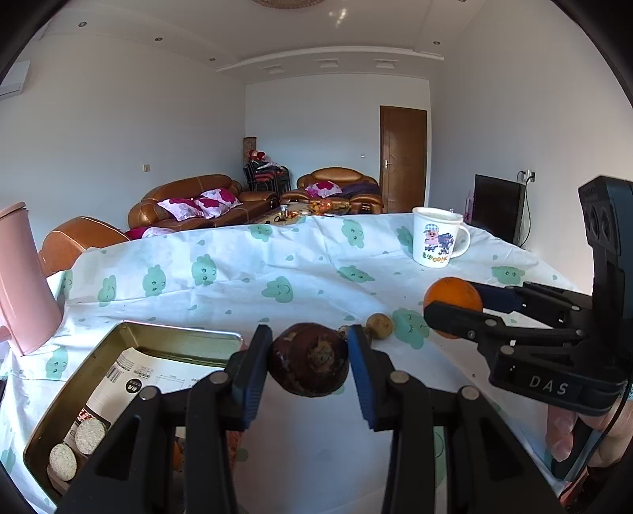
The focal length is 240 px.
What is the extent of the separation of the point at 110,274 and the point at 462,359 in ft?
1.72

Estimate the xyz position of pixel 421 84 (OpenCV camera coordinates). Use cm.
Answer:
(206.2, -344.1, 313.2)

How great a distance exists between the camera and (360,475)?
11.5 cm

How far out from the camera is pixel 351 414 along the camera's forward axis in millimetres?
165

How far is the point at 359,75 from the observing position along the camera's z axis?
131.04 inches

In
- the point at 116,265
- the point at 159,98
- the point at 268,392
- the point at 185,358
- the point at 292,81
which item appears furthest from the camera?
the point at 292,81

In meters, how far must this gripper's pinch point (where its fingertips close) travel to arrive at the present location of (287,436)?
0.09

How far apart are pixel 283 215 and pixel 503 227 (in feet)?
5.85

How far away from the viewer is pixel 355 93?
3514 mm

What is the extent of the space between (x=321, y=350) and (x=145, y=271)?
37.5 cm

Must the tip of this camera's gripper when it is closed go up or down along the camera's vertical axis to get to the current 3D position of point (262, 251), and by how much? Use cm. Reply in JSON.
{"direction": "up", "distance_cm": 6.8}

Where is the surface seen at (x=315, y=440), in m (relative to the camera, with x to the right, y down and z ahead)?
(0.004, 0.123, 0.144)

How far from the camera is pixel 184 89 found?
238.1 centimetres

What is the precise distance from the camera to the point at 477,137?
6.522ft

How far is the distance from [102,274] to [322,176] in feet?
13.10

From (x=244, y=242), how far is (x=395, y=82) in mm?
4746

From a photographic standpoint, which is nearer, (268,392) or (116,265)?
(268,392)

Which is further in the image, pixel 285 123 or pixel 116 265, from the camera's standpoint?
pixel 285 123

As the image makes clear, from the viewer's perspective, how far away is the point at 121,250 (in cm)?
35.1

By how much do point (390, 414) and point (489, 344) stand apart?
2.86 inches

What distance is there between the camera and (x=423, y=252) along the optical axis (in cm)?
40.8

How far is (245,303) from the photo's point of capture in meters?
0.31

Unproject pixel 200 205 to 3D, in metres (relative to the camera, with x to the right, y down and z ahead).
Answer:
(-1.243, -0.745, 2.483)

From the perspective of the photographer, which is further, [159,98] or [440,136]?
[440,136]

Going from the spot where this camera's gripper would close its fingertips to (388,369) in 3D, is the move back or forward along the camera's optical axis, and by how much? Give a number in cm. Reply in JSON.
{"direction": "back", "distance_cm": 4.7}

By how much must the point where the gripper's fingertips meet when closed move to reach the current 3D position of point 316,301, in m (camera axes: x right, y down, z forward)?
(0.009, 0.006, 0.187)

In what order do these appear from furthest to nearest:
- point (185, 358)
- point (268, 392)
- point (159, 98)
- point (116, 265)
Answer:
point (159, 98) > point (116, 265) > point (185, 358) > point (268, 392)
